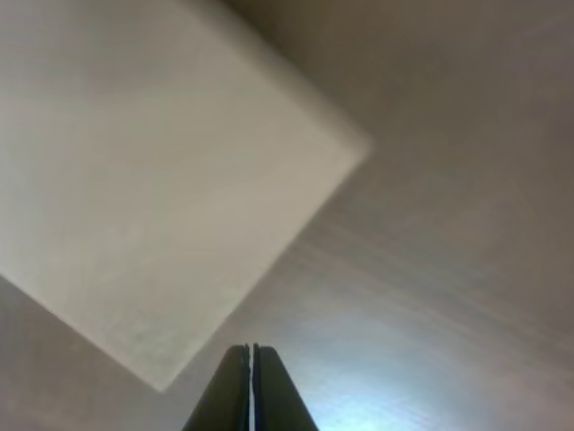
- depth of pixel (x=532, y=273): 32 cm
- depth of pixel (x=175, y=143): 17 cm
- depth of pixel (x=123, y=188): 17 cm
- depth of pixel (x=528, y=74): 30 cm
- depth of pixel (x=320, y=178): 18 cm
